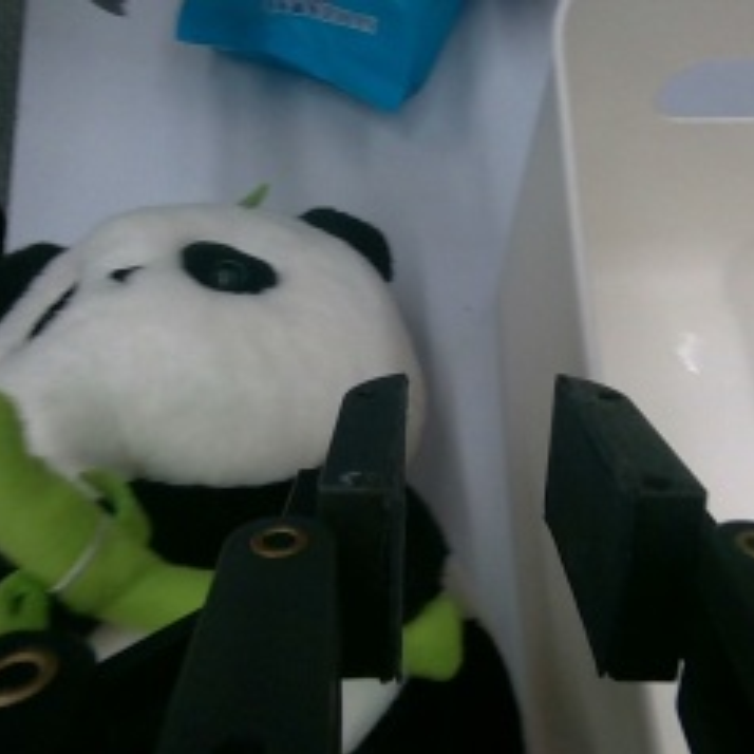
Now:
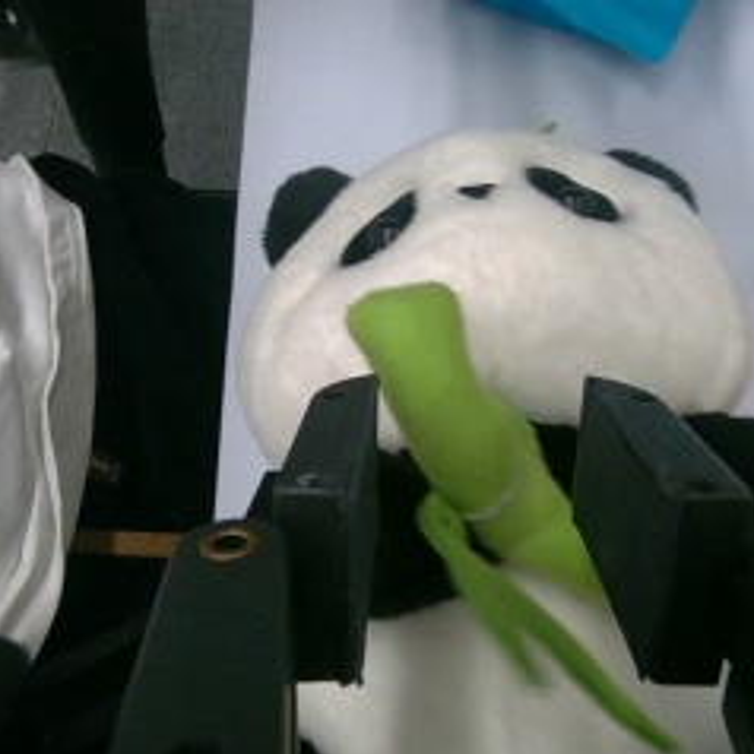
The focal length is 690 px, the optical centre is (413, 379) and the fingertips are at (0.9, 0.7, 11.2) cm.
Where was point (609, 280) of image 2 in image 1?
[228, 352]
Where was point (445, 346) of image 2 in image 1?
out of view
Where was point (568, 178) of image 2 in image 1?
[234, 250]
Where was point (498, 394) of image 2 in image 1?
[131, 465]
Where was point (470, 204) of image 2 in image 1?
[110, 289]
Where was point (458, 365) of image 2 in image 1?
[8, 460]
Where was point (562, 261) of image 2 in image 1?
[180, 339]
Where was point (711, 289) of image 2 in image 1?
[348, 347]
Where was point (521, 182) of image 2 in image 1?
[169, 262]
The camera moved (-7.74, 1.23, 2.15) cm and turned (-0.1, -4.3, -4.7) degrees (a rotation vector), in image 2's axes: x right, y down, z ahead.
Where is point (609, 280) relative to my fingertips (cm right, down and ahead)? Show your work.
In image 1: (228, 352)
Lens distortion: small
Corrected for the turn = (228, 352) rotated by (0.1, 4.3, 4.7) degrees = (285, 339)
Shift in x = 285 - 609 = -324 px
Pixels from centre = 285 - 413 = -128 px
Depth = (focal length * move right - pixels from centre * move ahead) / shift = (690 * (-7.74) - (-128) * 2.15) / (-324) = (-5340.6 - (-275.2)) / (-324) = -5065.4 / (-324) = 15.6 cm
Right of the camera = (x - centre x) * depth / focal length = (609 - 413) * 15.6 / 690 = 4.4 cm
Down from the camera = (y - centre y) * depth / focal length = (280 - 379) * 15.6 / 690 = -2.2 cm
Offset = (right, down, depth) - fingertips = (4.4, -2.2, 15.6) - (0.9, 0.7, 11.2) = (3.5, -2.9, 4.4) cm
Is that point where the fingertips would close? no
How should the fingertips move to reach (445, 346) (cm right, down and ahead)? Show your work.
In image 1: out of view, so can't triangulate
Estimated depth ≈ 10.4 cm
Right of the camera = (x - centre x) * depth / focal length = (445 - 413) * 10.4 / 690 = 0.5 cm
Down from the camera = (y - centre y) * depth / focal length = (346 - 379) * 10.4 / 690 = -0.5 cm
Offset = (right, down, depth) - fingertips = (0.5, -0.5, 10.4) - (0.9, 0.7, 11.2) = (-0.4, -1.2, -0.8) cm
Is that point where the fingertips would close? maybe
